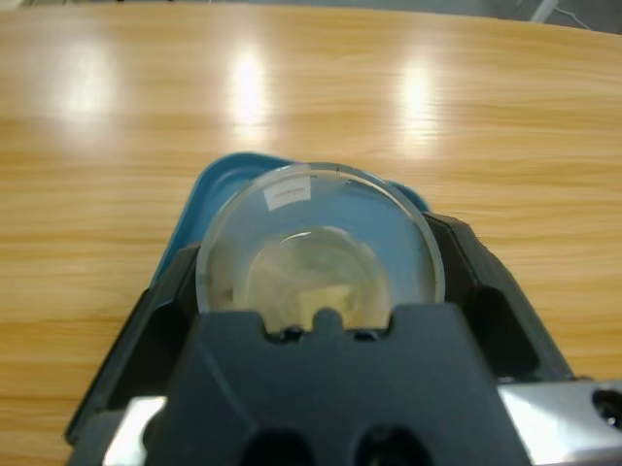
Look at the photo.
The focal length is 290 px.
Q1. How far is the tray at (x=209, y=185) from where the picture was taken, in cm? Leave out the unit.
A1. 20.4

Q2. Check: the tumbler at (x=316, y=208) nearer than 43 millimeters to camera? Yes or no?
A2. no

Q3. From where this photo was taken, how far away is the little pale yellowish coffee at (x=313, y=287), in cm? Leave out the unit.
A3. 9.7

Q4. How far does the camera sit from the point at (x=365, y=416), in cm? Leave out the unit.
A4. 4.2

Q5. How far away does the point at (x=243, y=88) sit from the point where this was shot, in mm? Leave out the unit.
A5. 250

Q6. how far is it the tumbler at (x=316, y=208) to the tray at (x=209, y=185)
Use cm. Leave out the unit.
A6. 13.2

